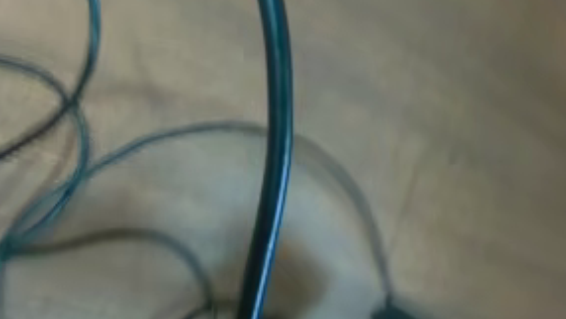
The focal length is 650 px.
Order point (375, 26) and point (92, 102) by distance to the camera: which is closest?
Point (92, 102), by the look of it.
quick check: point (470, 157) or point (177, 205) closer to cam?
It's point (177, 205).
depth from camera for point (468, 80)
454 mm.
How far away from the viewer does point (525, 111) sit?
Around 489 mm.
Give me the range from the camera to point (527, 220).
Depth: 499 mm.
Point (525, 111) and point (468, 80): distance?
My estimate is 66 mm.
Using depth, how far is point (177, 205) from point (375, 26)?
Straight line: 169 mm.
